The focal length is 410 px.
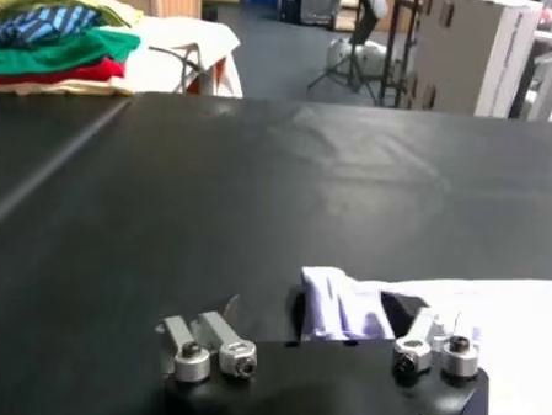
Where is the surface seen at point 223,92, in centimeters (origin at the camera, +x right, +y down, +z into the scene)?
(-14.4, -31.3, 111.5)

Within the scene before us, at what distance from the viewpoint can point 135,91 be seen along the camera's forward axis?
545 mm

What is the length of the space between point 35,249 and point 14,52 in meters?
0.367

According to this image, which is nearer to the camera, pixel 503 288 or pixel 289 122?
pixel 503 288

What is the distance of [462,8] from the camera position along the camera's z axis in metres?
1.298

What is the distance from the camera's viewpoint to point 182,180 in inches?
14.22

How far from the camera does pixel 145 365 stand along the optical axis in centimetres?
20.8

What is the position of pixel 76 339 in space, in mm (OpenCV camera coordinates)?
(-106, 70, 220)

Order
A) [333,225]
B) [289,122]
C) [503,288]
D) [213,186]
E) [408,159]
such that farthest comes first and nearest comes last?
[289,122], [408,159], [213,186], [333,225], [503,288]

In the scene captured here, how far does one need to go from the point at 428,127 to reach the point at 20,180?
0.433m

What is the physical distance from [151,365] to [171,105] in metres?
0.374

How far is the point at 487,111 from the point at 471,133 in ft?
2.852

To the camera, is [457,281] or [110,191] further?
[110,191]

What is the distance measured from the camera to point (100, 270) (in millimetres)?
264

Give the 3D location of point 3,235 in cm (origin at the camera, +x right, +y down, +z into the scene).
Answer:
(-19.0, 2.0, 29.0)

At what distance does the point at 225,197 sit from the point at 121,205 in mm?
82

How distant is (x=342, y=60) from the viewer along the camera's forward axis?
137.95 inches

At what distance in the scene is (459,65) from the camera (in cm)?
133.1

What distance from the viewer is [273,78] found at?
3.425 meters

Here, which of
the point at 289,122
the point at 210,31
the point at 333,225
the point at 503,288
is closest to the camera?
the point at 503,288

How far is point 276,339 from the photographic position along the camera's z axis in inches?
9.61

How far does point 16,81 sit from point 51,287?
0.390 metres

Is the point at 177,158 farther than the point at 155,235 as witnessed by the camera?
Yes
